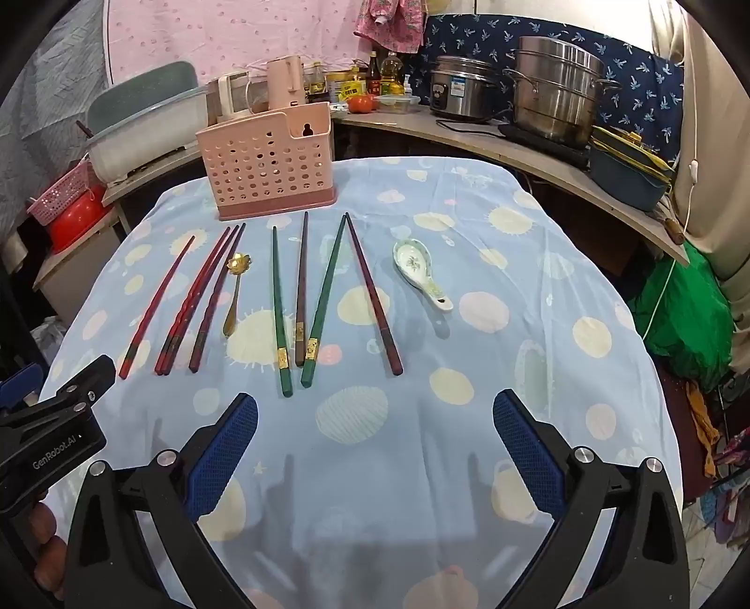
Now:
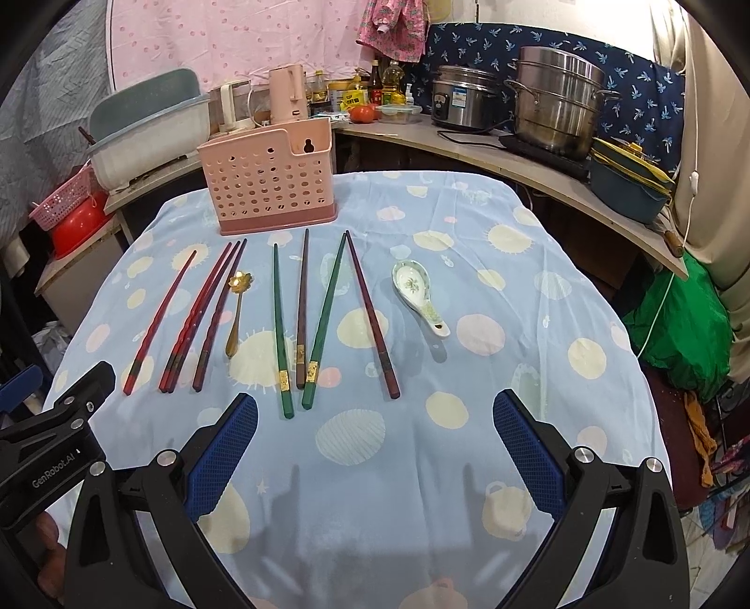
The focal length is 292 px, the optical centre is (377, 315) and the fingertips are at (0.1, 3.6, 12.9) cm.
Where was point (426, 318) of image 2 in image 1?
[429, 293]
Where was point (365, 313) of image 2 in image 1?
[366, 291]
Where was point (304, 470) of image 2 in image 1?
[303, 451]
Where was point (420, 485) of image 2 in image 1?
[425, 466]
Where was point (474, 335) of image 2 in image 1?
[478, 313]
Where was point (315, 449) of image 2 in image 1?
[315, 428]
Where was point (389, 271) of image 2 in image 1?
[390, 250]
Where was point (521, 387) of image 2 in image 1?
[527, 364]
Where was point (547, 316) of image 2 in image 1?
[550, 295]
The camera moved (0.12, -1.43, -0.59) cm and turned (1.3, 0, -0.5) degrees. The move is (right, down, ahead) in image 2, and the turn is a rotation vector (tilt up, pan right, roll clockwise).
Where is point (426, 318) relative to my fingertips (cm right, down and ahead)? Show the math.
In image 1: (429, 293)
Lens distortion: small
Without the rotation = (429, 293) rotated by (-1.3, 0, 0.5) degrees = (429, 300)
Parallax in y = 300 - 318 = -18 px
Pixels from centre = 300 - 315 = -15 px
Depth = (focal length * move down - pixels from centre * move ahead) / parallax = (292 * (-1.43) - (-15) * (-0.59)) / (-18) = (-417.56 - 8.85) / (-18) = -426.41 / (-18) = 23.7 cm
Right of the camera = (x - centre x) * depth / focal length = (426 - 377) * 23.7 / 292 = 4.0 cm
Down from the camera = (y - centre y) * depth / focal length = (318 - 315) * 23.7 / 292 = 0.2 cm
From the fingertips = (right, down, depth) - fingertips = (4.0, 0.2, 23.7) - (0.1, 3.6, 12.9) = (3.9, -3.4, 10.8) cm
Between the fingers? no
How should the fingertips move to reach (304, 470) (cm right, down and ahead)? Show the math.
In image 1: (303, 451)
Lens distortion: too large to triangulate
Depth ≈ 17.0 cm
Right of the camera ≈ -4.8 cm
Down from the camera ≈ 10.3 cm
From the fingertips = (right, down, depth) - fingertips = (-4.8, 10.3, 17.0) - (0.1, 3.6, 12.9) = (-4.9, 6.7, 4.1) cm
Between the fingers? no
